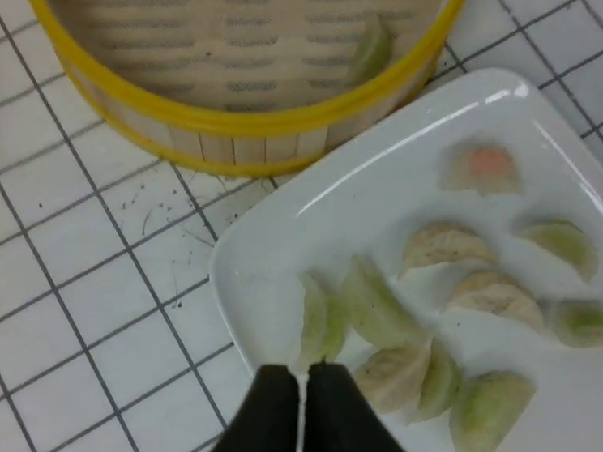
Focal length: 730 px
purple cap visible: NO
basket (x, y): 249,119
